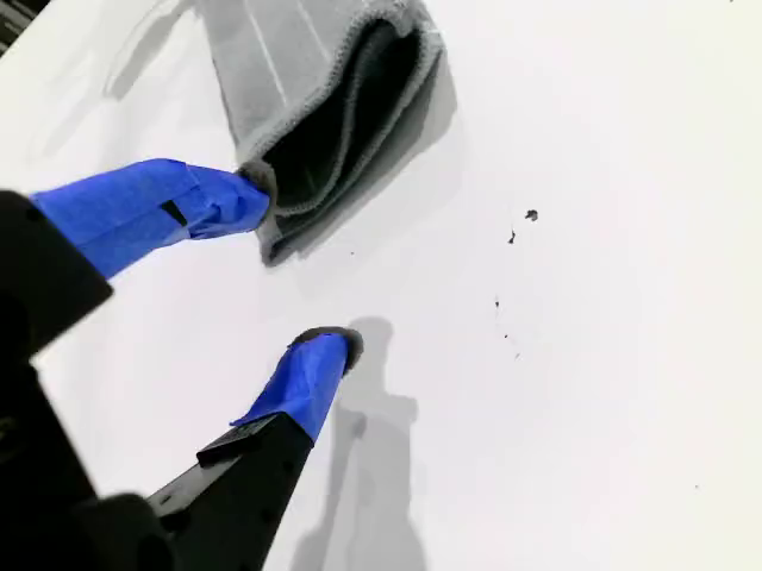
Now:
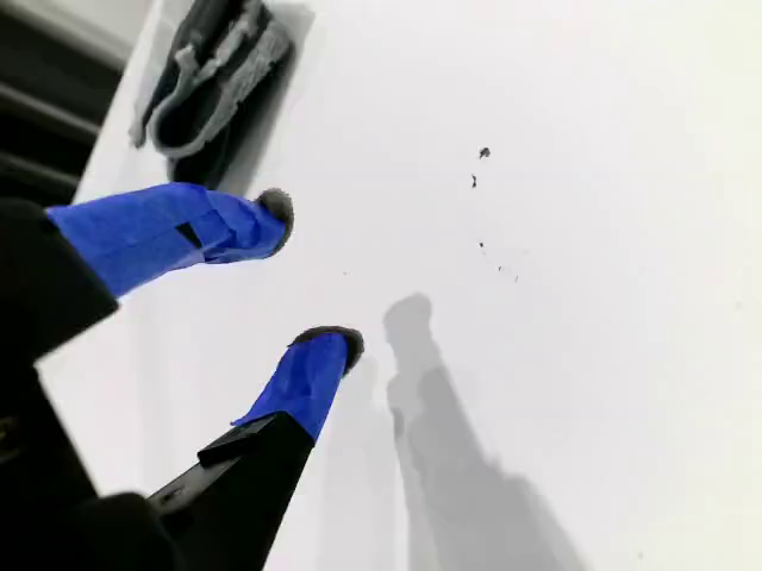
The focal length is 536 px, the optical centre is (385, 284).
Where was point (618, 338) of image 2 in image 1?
[577, 433]
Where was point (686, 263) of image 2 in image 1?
[656, 402]
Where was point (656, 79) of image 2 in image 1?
[698, 228]
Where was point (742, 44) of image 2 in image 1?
out of view
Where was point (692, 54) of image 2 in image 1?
[737, 223]
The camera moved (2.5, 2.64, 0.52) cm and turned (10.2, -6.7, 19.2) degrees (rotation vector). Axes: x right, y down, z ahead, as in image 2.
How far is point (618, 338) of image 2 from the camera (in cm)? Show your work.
In image 1: (577, 433)
Lens distortion: small
With the camera's turn undone = (577, 433) rotated by (-10.2, 6.7, -19.2) degrees = (725, 459)
Parallax in y = 459 - 338 = 121 px
Pixels from centre = 459 - 284 = 175 px
Depth = (focal length * move down - pixels from centre * move ahead) / parallax = (536 * 2.64 - 175 * 0.52) / 121 = (1415.04 - 91) / 121 = 1324.04 / 121 = 10.9 cm
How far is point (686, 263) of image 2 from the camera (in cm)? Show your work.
In image 1: (656, 402)
Lens distortion: small
With the camera's turn undone = (656, 402) rotated by (-10.2, 6.7, -19.2) degrees = (798, 397)
Parallax in y = 397 - 263 = 134 px
Pixels from centre = 397 - 284 = 113 px
Depth = (focal length * move down - pixels from centre * move ahead) / parallax = (536 * 2.64 - 113 * 0.52) / 134 = (1415.04 - 58.76) / 134 = 1356.28 / 134 = 10.1 cm
